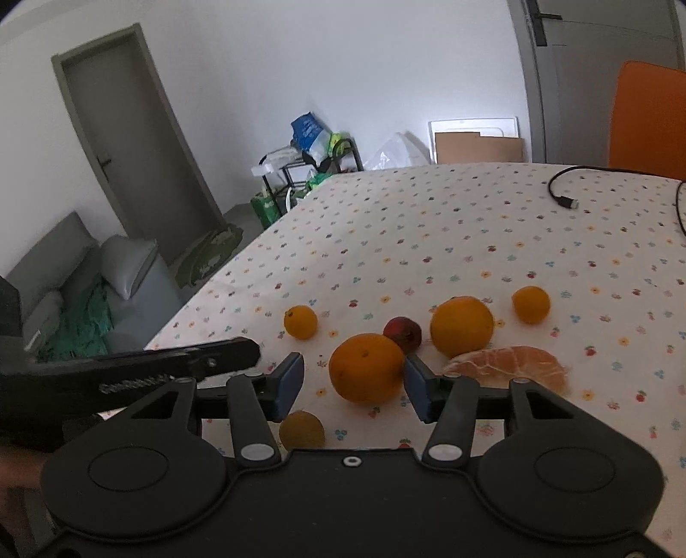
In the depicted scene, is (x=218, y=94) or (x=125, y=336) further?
(x=218, y=94)

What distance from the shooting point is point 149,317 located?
130.1cm

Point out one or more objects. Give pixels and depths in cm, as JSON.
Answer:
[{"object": "red fruit", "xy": [402, 333], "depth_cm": 19.3}, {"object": "yellowish fruit", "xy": [301, 429], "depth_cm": 15.8}, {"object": "small orange", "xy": [300, 322], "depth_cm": 23.2}, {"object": "big orange", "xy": [366, 368], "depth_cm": 16.5}]

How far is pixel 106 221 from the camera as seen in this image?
1.763m

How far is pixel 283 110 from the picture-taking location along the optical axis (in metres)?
1.812

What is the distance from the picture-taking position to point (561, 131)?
1146 mm

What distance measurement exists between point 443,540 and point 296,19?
2.031 meters

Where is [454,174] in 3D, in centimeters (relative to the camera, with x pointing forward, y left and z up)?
(39.3, -13.4, 14.5)

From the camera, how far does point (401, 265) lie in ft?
0.901

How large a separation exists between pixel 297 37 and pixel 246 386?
1976 mm

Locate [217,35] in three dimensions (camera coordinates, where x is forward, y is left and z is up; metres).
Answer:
(1.546, 0.923, 1.690)

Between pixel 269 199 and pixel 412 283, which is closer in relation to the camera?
pixel 412 283

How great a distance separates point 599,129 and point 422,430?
5.271ft

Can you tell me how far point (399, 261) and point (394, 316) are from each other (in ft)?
0.213

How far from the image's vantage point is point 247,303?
302 mm

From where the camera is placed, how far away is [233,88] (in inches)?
71.76

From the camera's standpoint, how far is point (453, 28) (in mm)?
1082

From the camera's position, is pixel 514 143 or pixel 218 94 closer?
pixel 514 143
